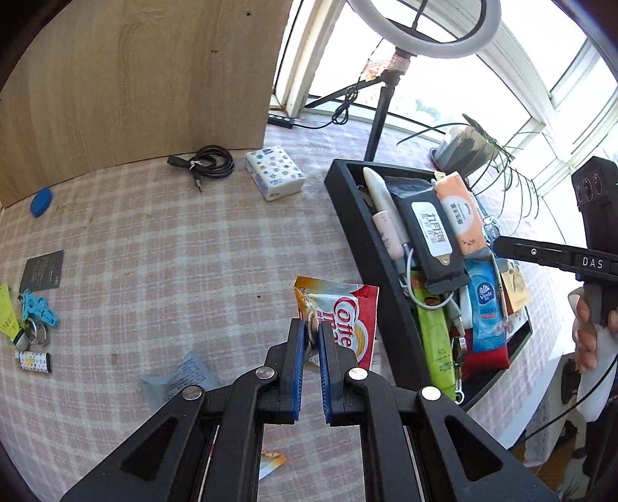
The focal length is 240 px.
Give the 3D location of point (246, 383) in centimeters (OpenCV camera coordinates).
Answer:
(-2.2, 4.0, 6.9)

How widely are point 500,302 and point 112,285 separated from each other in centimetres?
47.7

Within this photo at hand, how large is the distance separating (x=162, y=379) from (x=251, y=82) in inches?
13.80

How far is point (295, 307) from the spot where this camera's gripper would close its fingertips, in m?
0.112

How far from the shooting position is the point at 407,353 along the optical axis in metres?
0.215

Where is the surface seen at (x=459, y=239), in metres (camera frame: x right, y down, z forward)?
(0.182, -0.026, 0.255)

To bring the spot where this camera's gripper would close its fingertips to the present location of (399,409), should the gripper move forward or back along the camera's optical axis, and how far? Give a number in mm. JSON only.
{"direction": "back", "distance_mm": 71}

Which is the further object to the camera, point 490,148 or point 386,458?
point 490,148

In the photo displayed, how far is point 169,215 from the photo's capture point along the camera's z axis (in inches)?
9.44

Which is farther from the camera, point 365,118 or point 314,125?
point 365,118

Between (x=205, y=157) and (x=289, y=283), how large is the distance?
0.214m

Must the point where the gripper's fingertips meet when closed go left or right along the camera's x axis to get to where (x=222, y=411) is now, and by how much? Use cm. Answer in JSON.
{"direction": "left", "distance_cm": 2.7}

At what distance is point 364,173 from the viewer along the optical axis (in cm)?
29.0

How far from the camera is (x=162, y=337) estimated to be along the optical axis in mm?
186

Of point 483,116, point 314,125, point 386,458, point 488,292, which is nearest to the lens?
point 386,458

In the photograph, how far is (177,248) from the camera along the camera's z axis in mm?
227

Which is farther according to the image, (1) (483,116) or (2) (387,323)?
(1) (483,116)

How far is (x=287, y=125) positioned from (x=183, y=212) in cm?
24.1

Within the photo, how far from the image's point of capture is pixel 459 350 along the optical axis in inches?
8.74

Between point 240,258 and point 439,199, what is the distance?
261 millimetres

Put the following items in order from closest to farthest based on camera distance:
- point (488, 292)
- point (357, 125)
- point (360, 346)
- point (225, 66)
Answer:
point (360, 346)
point (225, 66)
point (488, 292)
point (357, 125)

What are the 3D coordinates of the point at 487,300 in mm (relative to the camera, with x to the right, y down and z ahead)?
(229, 52, 247)

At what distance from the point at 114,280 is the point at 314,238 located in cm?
23.9

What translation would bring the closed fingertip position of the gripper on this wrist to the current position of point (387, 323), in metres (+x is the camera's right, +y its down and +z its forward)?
(0.081, 0.033, 0.111)

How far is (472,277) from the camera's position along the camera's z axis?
0.843ft

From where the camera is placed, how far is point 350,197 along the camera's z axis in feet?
0.902

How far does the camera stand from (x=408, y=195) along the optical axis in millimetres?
257
